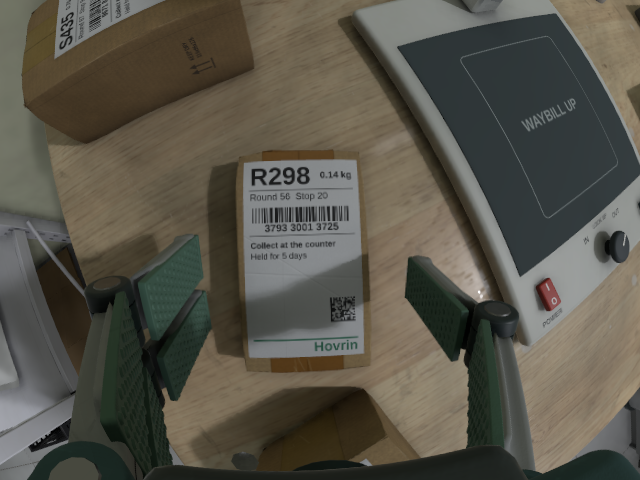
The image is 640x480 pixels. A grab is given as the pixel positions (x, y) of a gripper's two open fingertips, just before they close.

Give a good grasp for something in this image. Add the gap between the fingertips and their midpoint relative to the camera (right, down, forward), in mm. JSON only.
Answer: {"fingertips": [[609, 221], [611, 273]], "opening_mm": 53, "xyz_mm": [291, 7, 242]}

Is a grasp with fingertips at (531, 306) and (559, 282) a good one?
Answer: Yes

